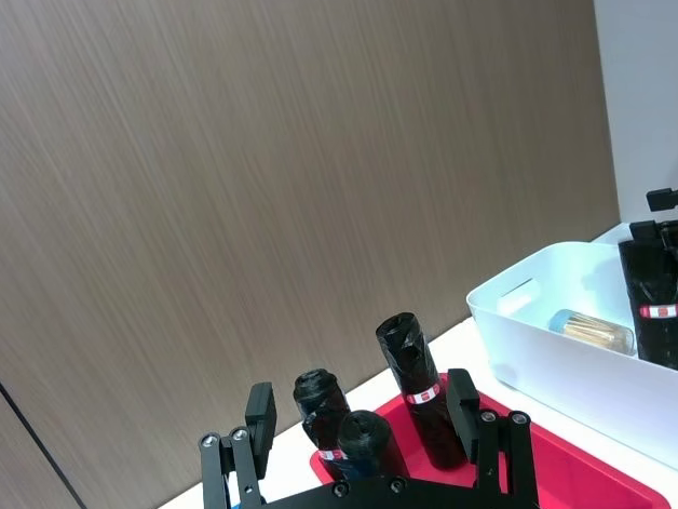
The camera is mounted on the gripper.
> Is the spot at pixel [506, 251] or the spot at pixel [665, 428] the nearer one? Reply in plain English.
Depth-wise, of the spot at pixel [506, 251] and the spot at pixel [665, 428], the nearer is the spot at pixel [665, 428].
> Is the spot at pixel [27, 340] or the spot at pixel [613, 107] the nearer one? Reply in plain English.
Depth-wise, of the spot at pixel [27, 340] and the spot at pixel [613, 107], the nearer is the spot at pixel [27, 340].
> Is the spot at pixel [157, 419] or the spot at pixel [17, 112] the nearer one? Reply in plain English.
Depth-wise, of the spot at pixel [157, 419] and the spot at pixel [17, 112], the nearer is the spot at pixel [17, 112].
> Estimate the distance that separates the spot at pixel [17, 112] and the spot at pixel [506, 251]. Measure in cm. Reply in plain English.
Straight-line distance, the spot at pixel [17, 112] to the spot at pixel [506, 251]: 68.5 centimetres.
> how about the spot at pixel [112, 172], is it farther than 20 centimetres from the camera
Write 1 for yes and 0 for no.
1
